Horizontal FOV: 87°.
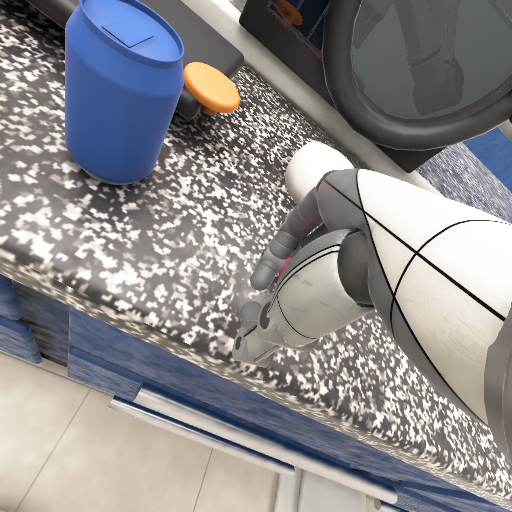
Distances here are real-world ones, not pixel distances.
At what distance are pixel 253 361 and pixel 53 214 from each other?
15.4 centimetres

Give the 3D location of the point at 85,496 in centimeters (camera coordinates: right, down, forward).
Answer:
(-45.6, 64.3, 72.6)

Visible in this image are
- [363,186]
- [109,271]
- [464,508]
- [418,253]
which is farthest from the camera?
[464,508]

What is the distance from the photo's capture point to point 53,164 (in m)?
0.186

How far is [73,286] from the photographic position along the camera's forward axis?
0.165 meters

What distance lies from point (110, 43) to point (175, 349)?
182 millimetres

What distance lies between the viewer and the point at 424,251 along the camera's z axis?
6.2cm

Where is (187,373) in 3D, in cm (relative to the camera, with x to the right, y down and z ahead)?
(-9.0, 15.4, 35.6)

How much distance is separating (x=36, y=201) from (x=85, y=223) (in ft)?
0.096

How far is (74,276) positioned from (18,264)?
0.030 meters

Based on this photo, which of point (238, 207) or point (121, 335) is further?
point (121, 335)

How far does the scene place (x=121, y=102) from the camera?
0.143 metres

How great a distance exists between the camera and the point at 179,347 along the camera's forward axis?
19.2 cm

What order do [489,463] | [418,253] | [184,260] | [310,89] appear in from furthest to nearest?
[310,89], [489,463], [184,260], [418,253]

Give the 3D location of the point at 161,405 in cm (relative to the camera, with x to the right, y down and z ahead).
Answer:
(-11.6, 18.4, 33.4)

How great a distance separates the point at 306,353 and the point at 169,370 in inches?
8.95

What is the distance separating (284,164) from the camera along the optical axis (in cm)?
34.0

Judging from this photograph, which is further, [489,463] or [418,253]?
[489,463]

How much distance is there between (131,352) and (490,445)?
1.431ft

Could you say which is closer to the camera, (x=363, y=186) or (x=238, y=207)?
(x=363, y=186)

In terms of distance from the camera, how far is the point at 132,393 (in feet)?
2.128

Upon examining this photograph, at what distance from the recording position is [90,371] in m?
0.564

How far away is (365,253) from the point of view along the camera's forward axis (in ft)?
0.264
